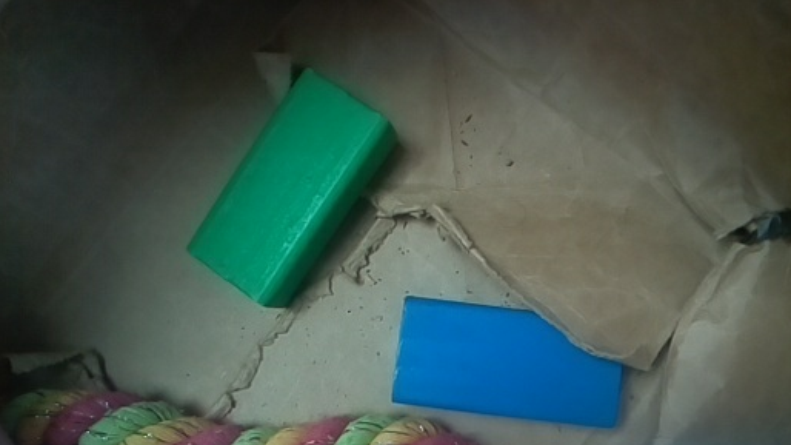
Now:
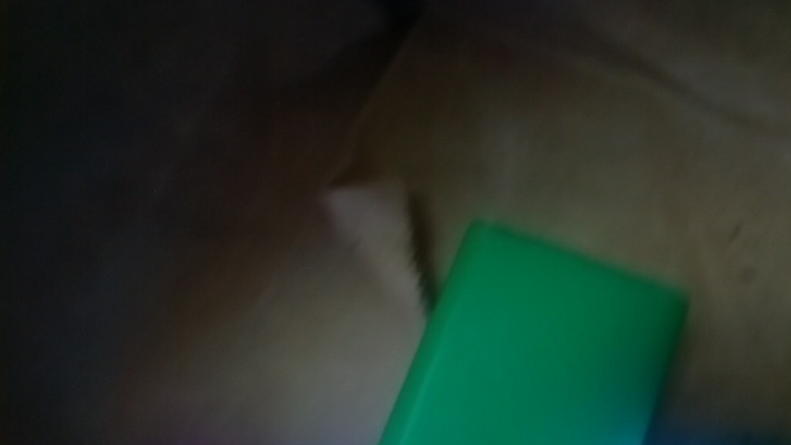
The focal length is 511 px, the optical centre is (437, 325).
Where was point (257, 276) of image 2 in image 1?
[218, 90]
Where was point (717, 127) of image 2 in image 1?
[470, 62]
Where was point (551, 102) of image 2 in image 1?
[389, 31]
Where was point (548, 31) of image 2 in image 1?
out of view
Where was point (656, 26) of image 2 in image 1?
[448, 1]
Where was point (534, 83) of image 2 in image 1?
[382, 19]
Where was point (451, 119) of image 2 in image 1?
[335, 29]
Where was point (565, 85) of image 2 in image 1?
[398, 23]
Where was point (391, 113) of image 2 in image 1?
[305, 19]
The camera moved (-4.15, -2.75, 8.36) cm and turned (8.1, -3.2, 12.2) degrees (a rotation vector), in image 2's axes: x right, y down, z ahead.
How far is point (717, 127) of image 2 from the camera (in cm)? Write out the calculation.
In image 1: (470, 62)
Lens distortion: too large to triangulate
Depth ≈ 8.0 cm
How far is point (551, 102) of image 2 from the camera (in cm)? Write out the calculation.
In image 1: (389, 31)
Lens distortion: small
With the camera's turn undone = (389, 31) rotated by (-8.1, 3.2, -12.2) degrees = (370, 134)
Parallax in x = 370 − 551 = -181 px
Pixels from centre = 370 − 437 = -67 px
Depth = (focal length × move right − pixels from centre × move ahead) ÷ parallax = (511 × (-4.15) − (-67) × 8.36) ÷ (-181) = (-2120.65 − (-560.12)) ÷ (-181) = -1560.53 ÷ (-181) = 8.6 cm
